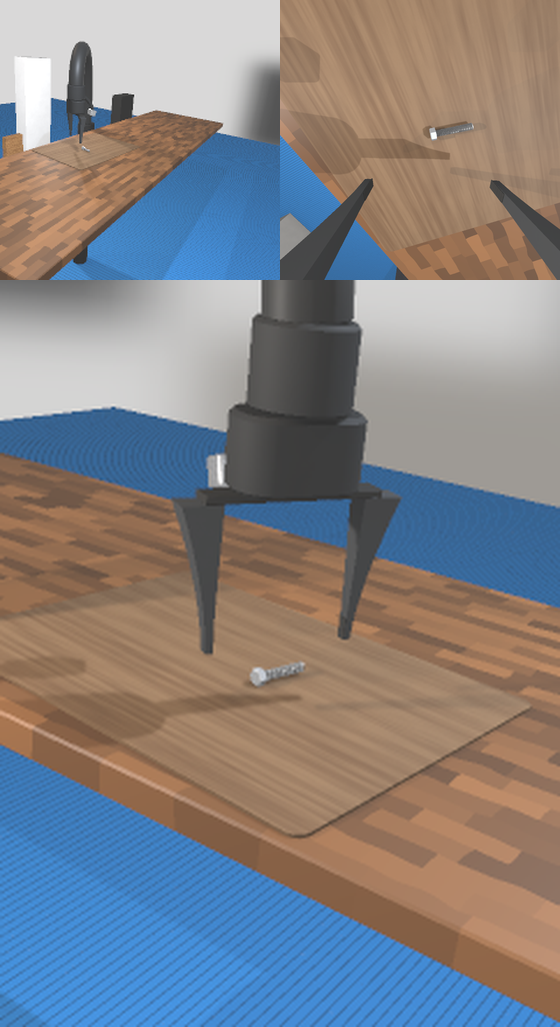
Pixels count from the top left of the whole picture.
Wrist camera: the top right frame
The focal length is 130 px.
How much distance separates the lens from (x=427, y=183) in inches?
6.52

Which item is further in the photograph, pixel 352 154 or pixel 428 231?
pixel 428 231

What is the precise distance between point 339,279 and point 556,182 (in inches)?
100.77

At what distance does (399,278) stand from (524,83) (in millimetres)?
1913

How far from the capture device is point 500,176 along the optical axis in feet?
0.534

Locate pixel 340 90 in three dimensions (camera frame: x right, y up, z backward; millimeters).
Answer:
(-83, 51, -133)

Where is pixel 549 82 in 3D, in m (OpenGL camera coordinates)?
(0.132, 0.059, -0.130)

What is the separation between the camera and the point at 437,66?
126 mm

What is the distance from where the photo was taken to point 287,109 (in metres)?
0.141

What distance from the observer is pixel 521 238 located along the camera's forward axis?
198 mm

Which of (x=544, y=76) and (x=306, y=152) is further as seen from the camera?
(x=306, y=152)

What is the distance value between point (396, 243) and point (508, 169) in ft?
0.644

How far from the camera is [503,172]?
0.161 m

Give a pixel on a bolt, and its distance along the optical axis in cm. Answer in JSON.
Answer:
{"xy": [449, 130], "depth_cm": 13.6}

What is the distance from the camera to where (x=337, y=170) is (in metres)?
0.160

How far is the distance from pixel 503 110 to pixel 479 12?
0.307ft

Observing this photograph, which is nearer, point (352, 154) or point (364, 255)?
point (352, 154)

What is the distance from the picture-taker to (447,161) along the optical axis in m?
0.157
